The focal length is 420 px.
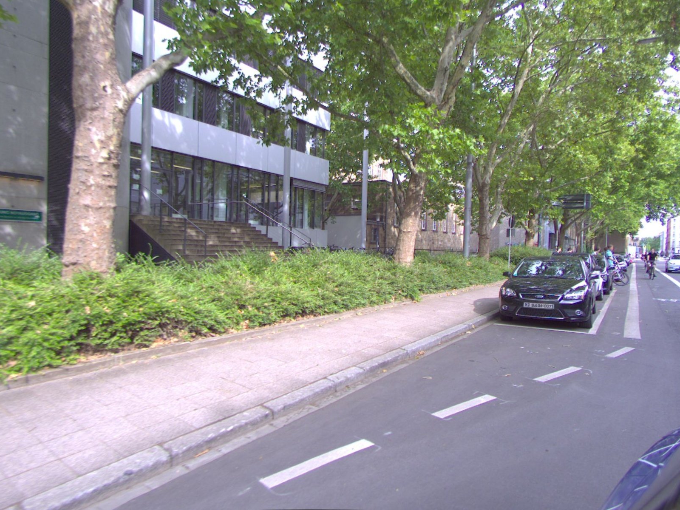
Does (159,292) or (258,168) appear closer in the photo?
(159,292)

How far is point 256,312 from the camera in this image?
6.47 meters

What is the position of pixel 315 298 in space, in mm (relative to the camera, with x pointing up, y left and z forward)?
(-780, 464, 7915)

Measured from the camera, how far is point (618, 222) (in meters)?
79.3

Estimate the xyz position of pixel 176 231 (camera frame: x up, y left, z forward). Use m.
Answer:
(0.77, 5.54, 13.95)

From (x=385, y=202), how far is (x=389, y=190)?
5760mm

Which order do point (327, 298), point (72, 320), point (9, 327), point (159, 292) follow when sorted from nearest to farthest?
point (9, 327)
point (72, 320)
point (159, 292)
point (327, 298)

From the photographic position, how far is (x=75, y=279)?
4.74 meters

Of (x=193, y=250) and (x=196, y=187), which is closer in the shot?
(x=193, y=250)

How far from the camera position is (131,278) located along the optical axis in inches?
205

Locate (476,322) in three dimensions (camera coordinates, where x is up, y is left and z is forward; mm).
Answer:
(-1333, -2799, 8916)

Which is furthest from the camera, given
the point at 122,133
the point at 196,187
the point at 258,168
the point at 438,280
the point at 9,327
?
the point at 258,168

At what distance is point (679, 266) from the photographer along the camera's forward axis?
3569 cm

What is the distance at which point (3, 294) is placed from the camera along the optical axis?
4332 mm

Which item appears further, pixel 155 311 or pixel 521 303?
pixel 521 303

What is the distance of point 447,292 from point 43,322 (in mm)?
10939

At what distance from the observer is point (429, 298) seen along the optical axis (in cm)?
1146

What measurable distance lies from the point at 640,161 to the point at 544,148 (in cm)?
525

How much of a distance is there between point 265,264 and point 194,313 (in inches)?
134

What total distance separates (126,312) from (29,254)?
1976mm

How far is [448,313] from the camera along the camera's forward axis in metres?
9.47

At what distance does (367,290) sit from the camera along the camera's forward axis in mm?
9449

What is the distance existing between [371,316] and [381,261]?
4303 mm
